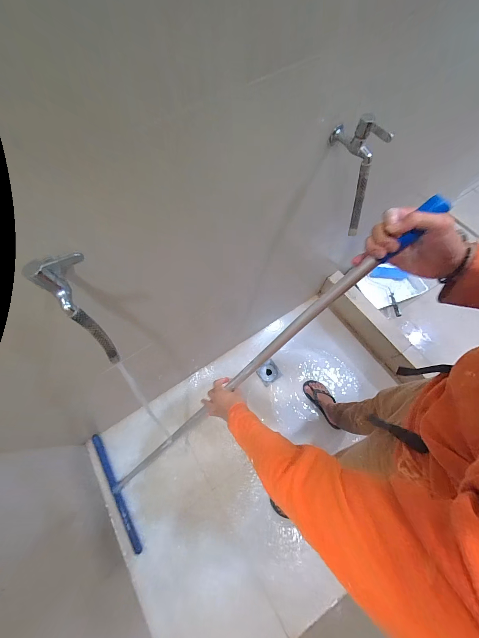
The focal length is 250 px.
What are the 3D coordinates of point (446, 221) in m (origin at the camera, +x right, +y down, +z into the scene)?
(0.256, -0.121, 0.307)

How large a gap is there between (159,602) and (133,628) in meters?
0.10

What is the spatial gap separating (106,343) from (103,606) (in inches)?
46.23

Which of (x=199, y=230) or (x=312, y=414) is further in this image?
(x=312, y=414)

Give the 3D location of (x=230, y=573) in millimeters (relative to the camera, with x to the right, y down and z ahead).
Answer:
(-35, 1058, 1030)

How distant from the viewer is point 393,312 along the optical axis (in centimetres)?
135.9

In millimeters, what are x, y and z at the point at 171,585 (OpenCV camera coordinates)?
(-274, 1079, 1003)

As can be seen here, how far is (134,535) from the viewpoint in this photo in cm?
107.4

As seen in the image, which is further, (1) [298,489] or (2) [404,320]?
(2) [404,320]

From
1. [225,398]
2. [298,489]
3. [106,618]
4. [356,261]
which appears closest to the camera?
[298,489]

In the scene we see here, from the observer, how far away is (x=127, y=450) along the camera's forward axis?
1.20 meters

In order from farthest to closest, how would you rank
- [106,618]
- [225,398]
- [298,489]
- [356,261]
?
[106,618], [225,398], [356,261], [298,489]

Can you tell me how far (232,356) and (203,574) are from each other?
0.93 meters

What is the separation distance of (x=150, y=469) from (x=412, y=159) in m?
1.86

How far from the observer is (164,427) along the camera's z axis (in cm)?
117.0

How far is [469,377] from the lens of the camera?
321 mm

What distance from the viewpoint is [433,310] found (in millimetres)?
1313

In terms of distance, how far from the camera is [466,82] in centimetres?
87.5

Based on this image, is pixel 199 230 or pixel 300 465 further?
pixel 199 230

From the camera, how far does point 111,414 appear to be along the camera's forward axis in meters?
1.26

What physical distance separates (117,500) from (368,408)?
114.1 cm

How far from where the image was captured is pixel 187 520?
1104mm

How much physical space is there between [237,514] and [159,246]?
121.5cm
